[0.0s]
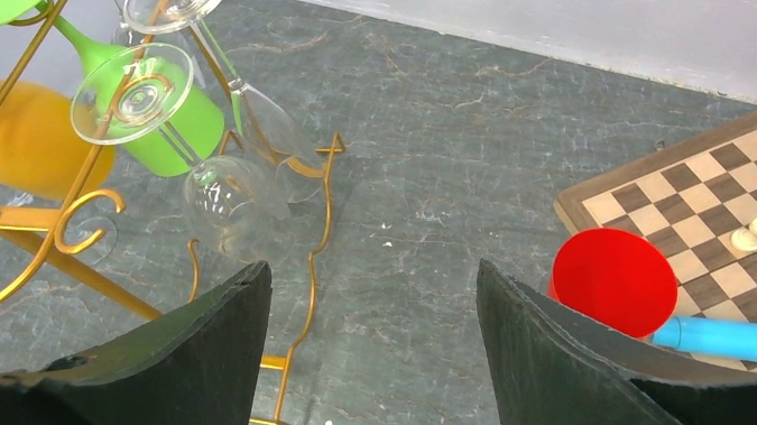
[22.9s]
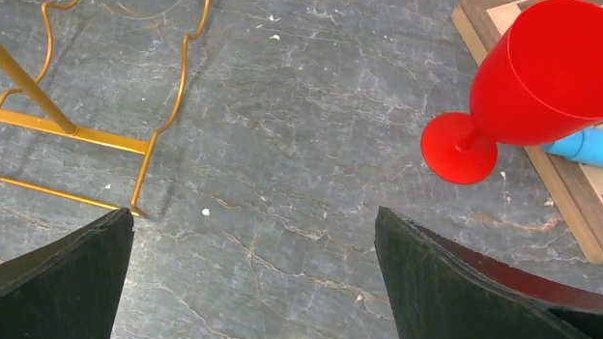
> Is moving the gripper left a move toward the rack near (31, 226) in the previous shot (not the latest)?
yes
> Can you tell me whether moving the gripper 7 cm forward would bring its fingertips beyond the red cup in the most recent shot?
no
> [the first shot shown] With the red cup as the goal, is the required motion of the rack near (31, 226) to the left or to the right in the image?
right
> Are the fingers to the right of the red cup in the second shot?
no
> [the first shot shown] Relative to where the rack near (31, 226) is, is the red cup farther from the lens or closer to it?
farther
